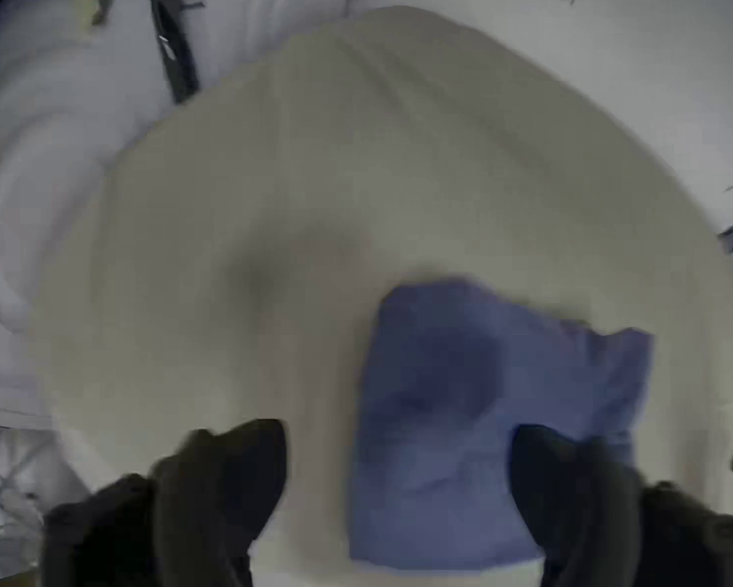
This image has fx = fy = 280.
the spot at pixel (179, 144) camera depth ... 0.234 metres.
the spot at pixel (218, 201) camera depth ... 0.213 metres.
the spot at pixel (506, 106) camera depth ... 0.328 metres.
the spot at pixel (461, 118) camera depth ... 0.290 metres.
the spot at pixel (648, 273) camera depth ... 0.243 metres.
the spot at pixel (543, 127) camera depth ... 0.325 metres.
